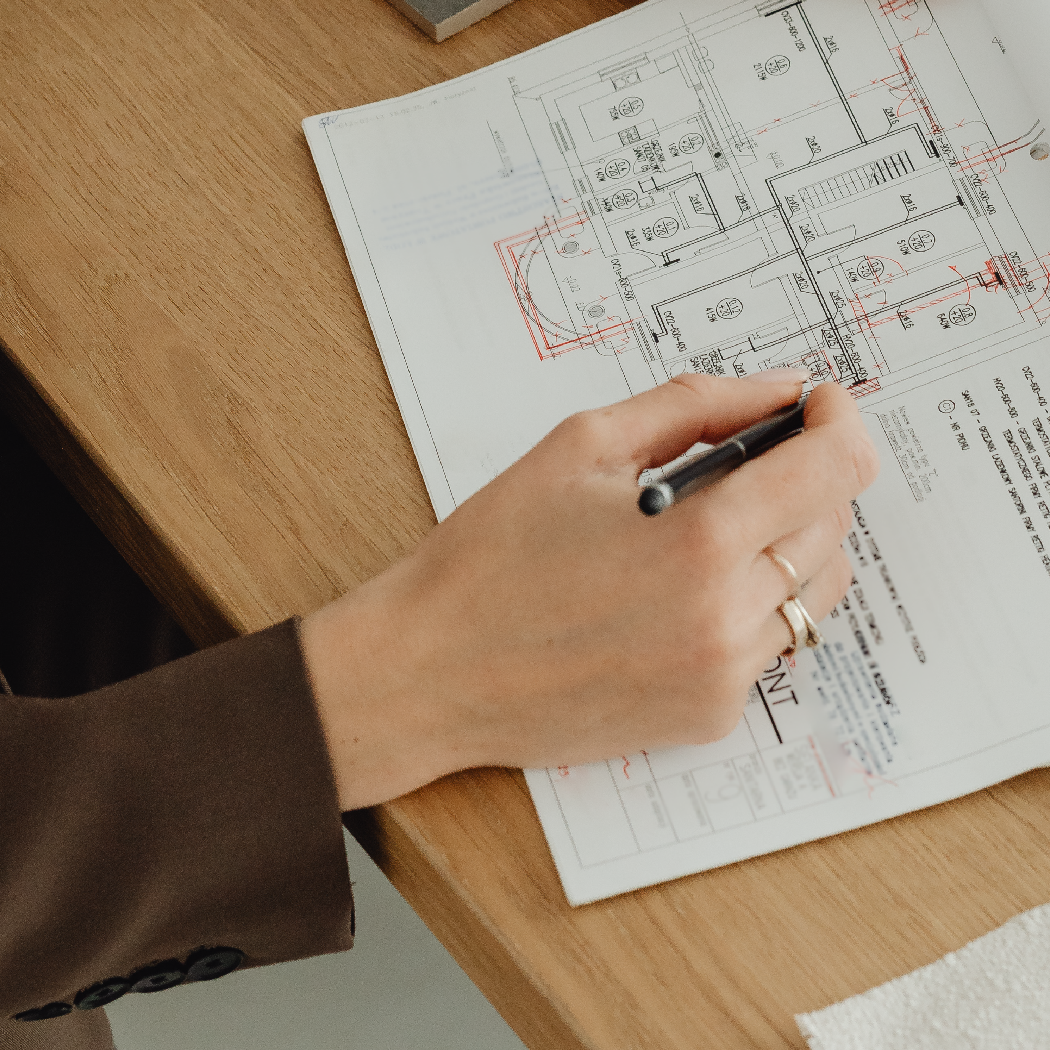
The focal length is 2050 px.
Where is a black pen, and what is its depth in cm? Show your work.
Position in the image: (722, 459)
Endpoints: (636, 505), (805, 407)
Apparent span = sqrt((805 - 636)**2 + (505 - 407)**2) = 195 px
Real span ~ 5.2 cm
Distance = focal length * real span / apparent span = 2050 * 5.2 / 195 = 54.7 cm
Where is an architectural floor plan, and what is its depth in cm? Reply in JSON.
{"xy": [843, 279], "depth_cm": 61.6}
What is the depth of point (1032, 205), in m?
0.618
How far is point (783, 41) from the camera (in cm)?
66.2
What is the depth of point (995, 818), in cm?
54.5
